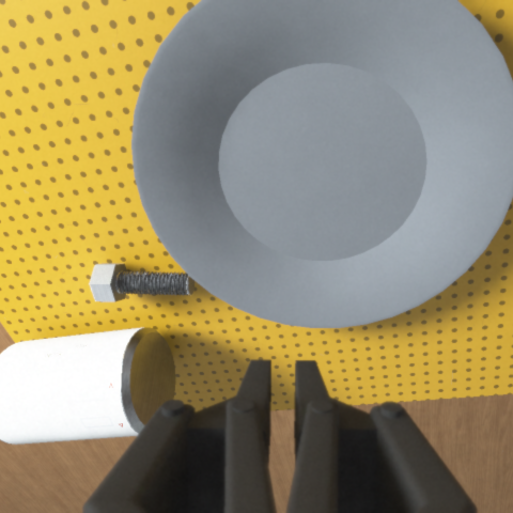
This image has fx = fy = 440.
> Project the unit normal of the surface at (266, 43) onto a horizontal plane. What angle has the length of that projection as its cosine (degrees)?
70°
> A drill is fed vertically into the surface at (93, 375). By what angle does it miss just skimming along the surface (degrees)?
36°
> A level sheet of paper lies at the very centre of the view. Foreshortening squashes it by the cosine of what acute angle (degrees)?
33°
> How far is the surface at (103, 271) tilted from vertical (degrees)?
30°
